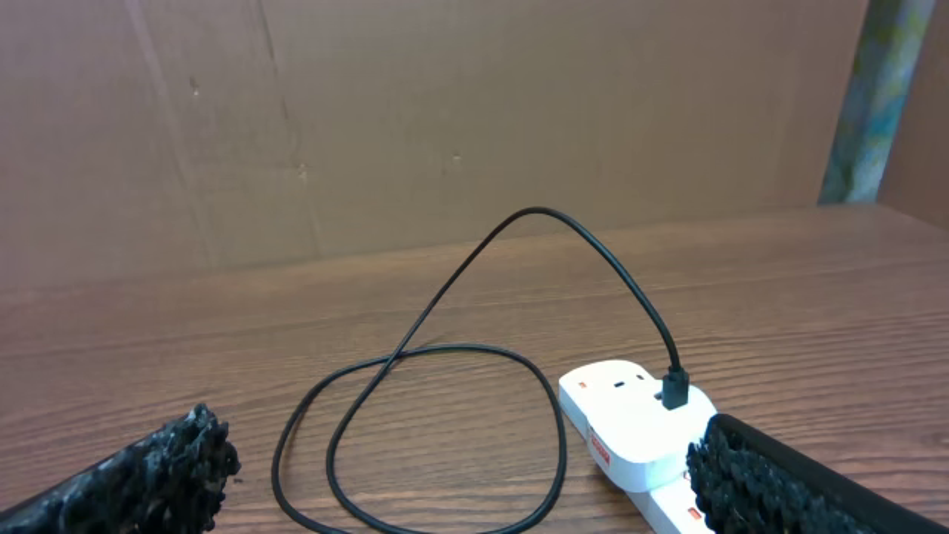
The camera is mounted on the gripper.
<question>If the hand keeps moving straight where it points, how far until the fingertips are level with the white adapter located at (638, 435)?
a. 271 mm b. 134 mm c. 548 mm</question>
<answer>b</answer>
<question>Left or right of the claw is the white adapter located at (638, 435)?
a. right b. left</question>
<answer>a</answer>
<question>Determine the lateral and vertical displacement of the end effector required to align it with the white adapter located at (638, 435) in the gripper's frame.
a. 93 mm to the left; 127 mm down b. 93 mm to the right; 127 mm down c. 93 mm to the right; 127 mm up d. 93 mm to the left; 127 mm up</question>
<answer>b</answer>
